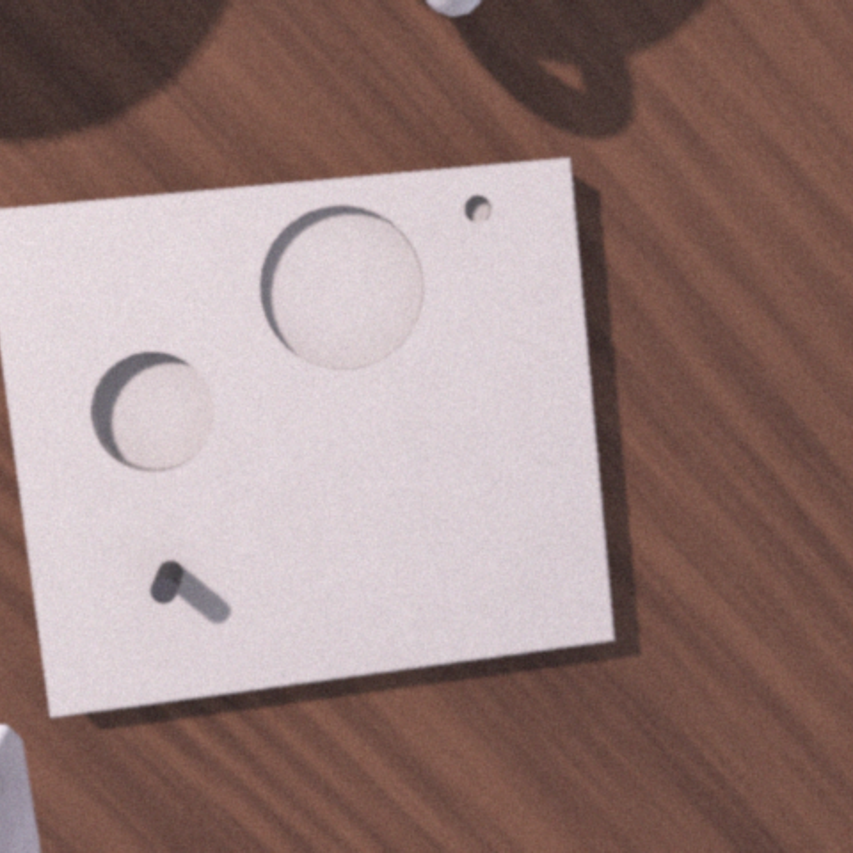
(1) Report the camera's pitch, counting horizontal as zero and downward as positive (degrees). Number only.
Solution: 82
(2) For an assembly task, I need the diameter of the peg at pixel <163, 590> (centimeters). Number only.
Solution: 0.6
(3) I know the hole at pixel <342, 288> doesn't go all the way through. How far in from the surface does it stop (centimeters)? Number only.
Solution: 0.5
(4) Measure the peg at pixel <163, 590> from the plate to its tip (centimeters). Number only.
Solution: 2.0
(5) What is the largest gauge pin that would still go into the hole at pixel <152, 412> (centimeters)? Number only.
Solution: 2.7
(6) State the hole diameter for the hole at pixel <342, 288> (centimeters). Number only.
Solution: 3.7
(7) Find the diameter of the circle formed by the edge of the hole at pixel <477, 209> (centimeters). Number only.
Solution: 0.6
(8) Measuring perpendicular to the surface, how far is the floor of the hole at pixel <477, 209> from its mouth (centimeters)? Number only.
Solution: 0.5
